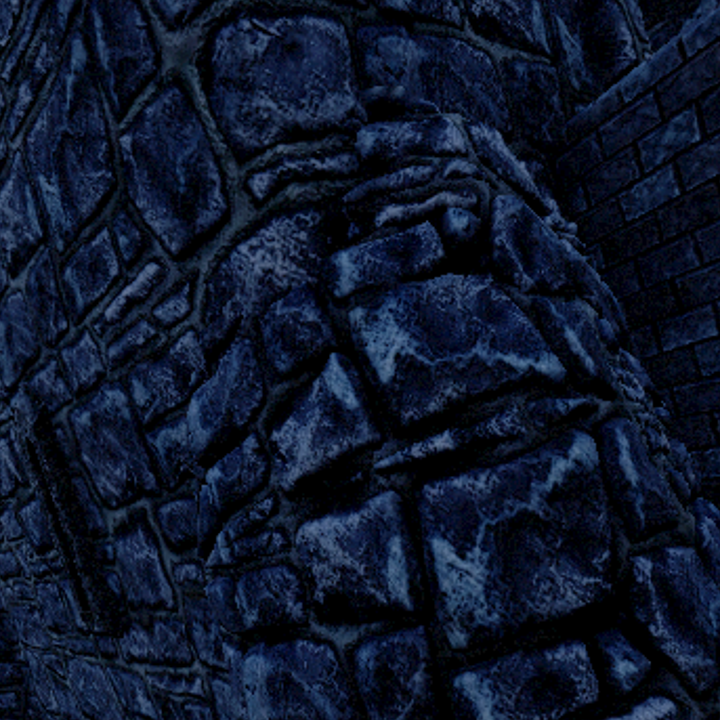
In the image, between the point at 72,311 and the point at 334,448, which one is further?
the point at 72,311

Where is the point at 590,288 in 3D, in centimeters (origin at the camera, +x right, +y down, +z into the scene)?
(104, -29, 316)

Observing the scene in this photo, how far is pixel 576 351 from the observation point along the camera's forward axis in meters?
2.63

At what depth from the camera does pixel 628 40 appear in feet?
16.5

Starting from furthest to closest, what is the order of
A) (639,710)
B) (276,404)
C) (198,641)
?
1. (198,641)
2. (276,404)
3. (639,710)

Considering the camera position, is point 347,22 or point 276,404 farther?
point 347,22

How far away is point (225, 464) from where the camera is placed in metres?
3.08

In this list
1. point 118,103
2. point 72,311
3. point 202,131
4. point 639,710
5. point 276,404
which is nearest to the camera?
point 639,710

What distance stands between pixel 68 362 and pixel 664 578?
4.07m

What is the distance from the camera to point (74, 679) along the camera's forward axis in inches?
248

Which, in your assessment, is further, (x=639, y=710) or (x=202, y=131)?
(x=202, y=131)

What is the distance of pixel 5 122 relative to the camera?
477cm

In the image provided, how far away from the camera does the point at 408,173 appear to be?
3.09m

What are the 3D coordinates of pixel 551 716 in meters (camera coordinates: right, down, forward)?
(0.69, 1.28, 2.24)

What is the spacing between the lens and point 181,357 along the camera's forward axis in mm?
3676

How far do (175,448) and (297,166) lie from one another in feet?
5.86

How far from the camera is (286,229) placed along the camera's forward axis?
3.03 m

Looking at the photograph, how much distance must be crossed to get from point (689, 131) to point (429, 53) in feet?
4.43

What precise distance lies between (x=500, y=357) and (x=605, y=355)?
596 mm

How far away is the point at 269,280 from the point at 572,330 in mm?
1302

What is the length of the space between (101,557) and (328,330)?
11.2ft

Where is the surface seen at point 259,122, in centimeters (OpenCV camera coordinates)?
(-43, -97, 307)

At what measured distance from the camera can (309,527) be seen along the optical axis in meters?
2.61
